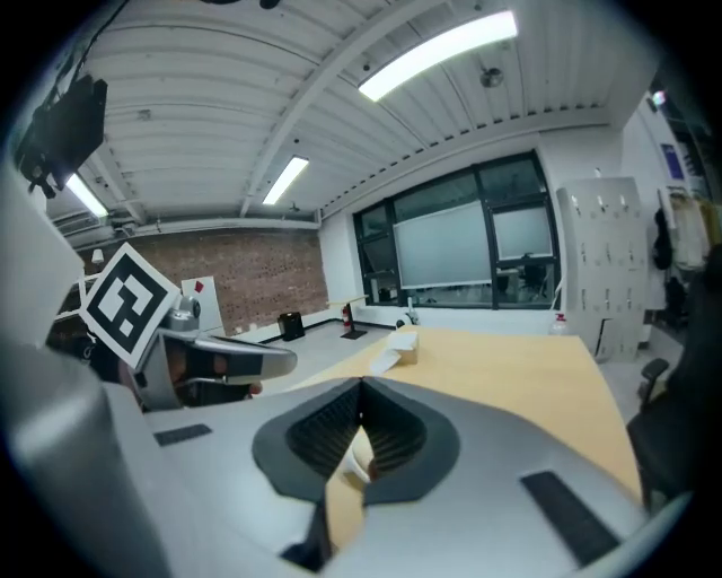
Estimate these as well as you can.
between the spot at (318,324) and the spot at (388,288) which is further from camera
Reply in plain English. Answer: That would be the spot at (318,324).
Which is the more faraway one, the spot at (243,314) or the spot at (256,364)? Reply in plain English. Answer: I think the spot at (243,314).
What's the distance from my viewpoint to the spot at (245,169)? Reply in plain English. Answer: Roughly 1.75 meters from the viewpoint.
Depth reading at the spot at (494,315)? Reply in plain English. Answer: It's roughly 2.01 meters from the lens.
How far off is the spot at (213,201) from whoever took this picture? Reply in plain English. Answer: Its depth is about 2.16 meters.
